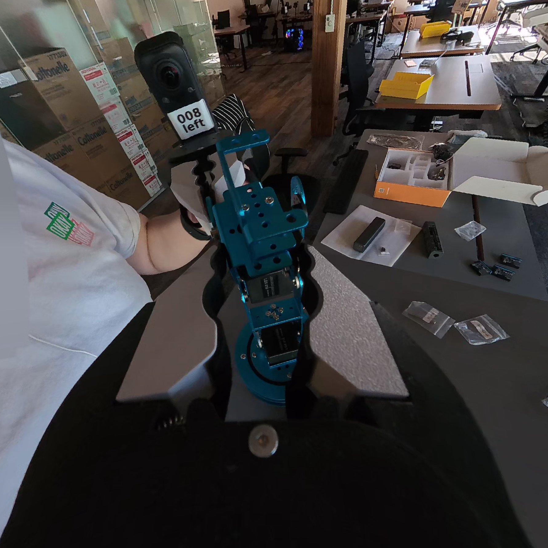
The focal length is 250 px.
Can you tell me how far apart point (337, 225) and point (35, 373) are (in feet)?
3.38

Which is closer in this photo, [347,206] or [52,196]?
[52,196]

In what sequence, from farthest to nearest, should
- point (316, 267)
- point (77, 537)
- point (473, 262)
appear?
point (473, 262), point (316, 267), point (77, 537)

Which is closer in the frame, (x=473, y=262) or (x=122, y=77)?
(x=473, y=262)

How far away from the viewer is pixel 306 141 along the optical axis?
10.520 feet

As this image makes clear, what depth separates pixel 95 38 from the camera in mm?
1891

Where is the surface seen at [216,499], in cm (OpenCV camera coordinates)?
(-1.0, 3.9, 4.3)

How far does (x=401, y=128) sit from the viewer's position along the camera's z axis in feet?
6.81

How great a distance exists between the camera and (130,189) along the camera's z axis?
8.104ft

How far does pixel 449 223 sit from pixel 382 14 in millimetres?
6006

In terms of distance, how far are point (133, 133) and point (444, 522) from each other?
3055 millimetres

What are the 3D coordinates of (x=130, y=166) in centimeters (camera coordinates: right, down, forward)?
(-143.4, -108.7, 241.0)

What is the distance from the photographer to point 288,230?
0.13 metres

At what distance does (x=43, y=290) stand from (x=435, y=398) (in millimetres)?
356

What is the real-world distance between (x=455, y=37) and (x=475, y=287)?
400.3 centimetres

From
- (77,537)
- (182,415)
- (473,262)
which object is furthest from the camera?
(473,262)

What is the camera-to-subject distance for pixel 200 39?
2.84 meters

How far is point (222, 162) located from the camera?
14.2 centimetres

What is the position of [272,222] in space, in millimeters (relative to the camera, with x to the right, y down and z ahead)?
(-1, -27, 128)

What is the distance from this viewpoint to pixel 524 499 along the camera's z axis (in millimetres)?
268

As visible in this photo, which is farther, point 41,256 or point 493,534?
point 41,256

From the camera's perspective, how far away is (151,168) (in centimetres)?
263.5

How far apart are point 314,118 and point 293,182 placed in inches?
141.26
